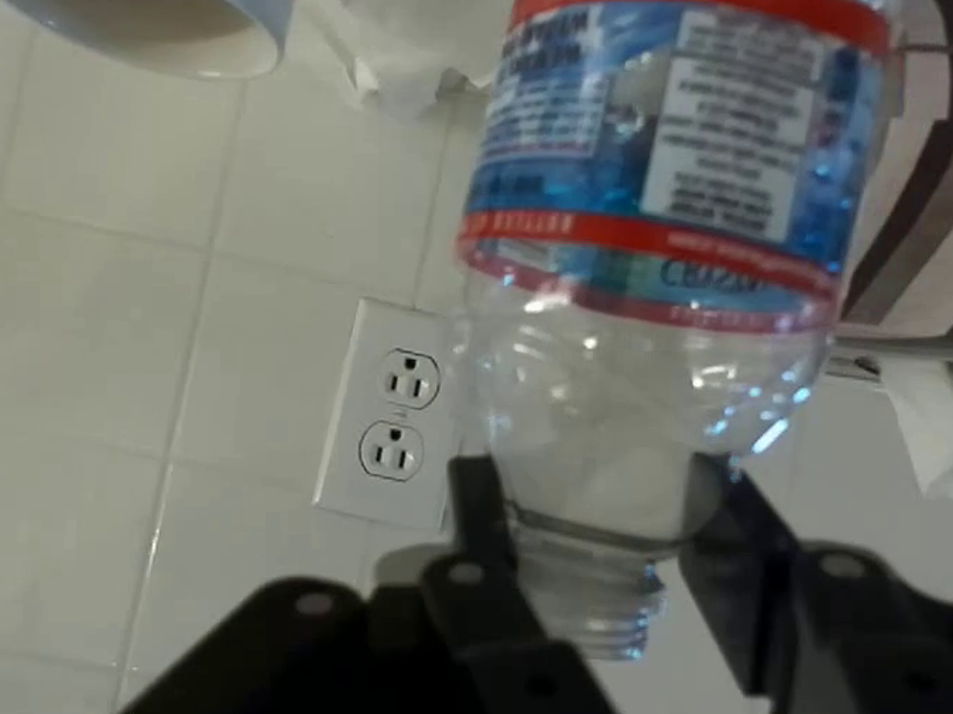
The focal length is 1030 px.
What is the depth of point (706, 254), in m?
0.134
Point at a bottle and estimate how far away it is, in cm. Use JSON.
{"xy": [667, 182], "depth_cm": 13.4}
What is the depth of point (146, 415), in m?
0.531
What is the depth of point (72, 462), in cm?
52.7
